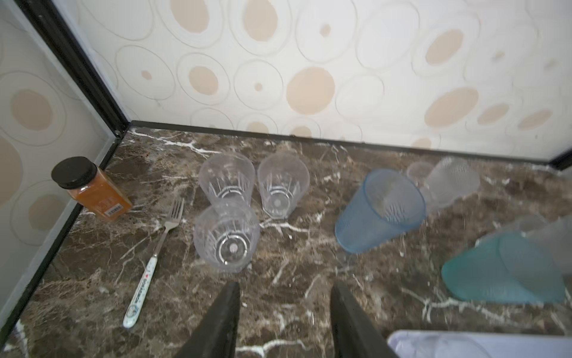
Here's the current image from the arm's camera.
Question: Taking the top-left corner as the origin, which would have the maximum y pixel coordinate, the frosted tumbler located at <390, 197> or the white handle located at <134, 310>?
(A) the frosted tumbler
(B) the white handle
Answer: (B) the white handle

Question: If someone said the camera shows the white handle located at <134, 310> on the gripper's right, would you agree or disagree?
(A) disagree
(B) agree
Answer: (A) disagree

Question: Would you be wrong to say the white handle located at <134, 310> is in neither the centre nor the right of the picture?
(A) no
(B) yes
Answer: (A) no

Question: If the robot must leave behind whichever item appears nearer the bottom of the photo, which of the frosted tumbler located at <390, 197> or the white handle located at <134, 310> does it take?
(A) the frosted tumbler
(B) the white handle
Answer: (A) the frosted tumbler

Question: In a horizontally flipped, selfie-style version of this photo, is the frosted tumbler located at <390, 197> on the right or left?
(A) left
(B) right
Answer: (A) left

